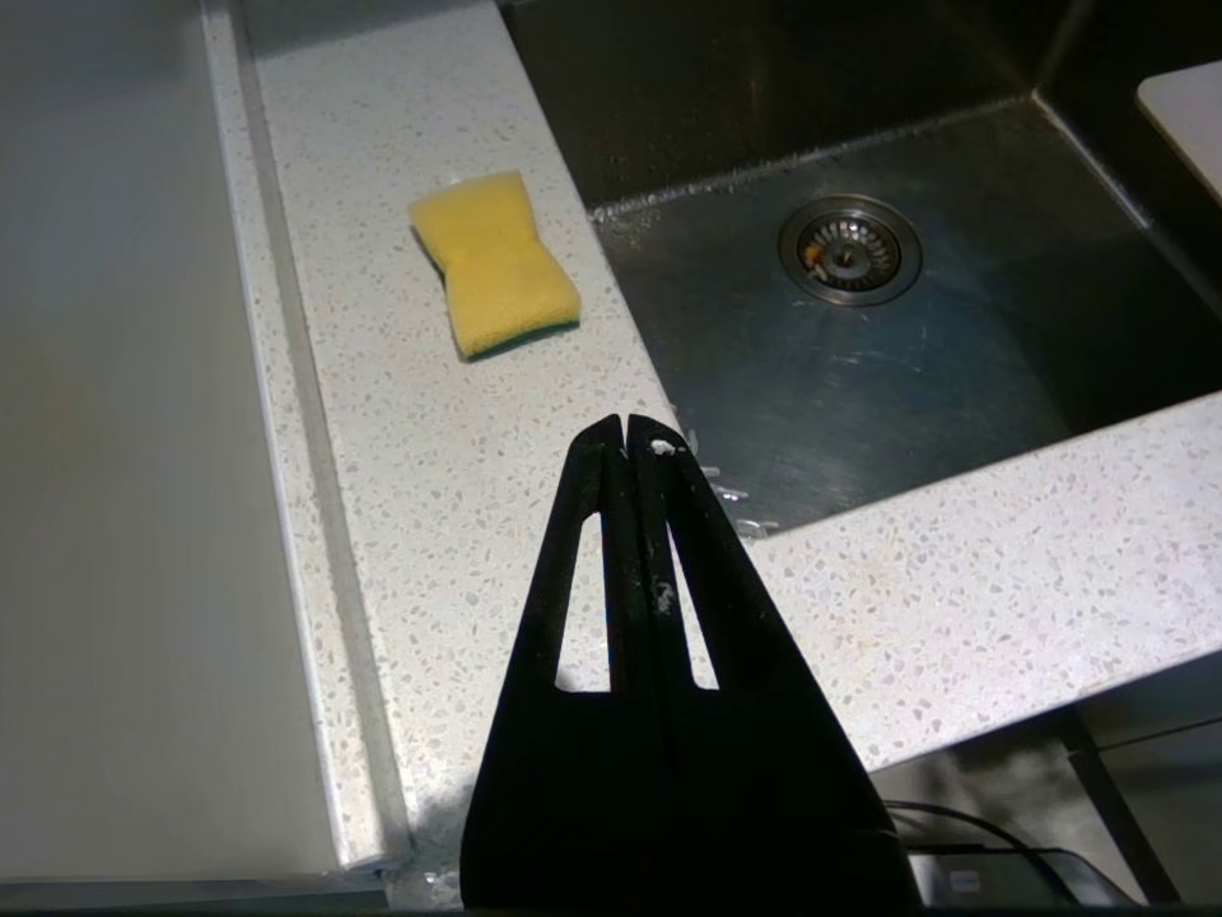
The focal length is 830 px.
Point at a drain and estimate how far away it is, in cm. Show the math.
Location: (849, 246)
Edges: (779, 250), (919, 250)
Size in pixels = 919 - 779 = 140 px
Real size: about 11.6 cm
Depth = focal length * real size / size in pixels = 830 * 11.6 / 140 = 68.8 cm
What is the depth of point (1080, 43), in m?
0.655
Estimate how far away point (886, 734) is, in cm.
30.8
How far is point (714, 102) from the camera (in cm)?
66.9
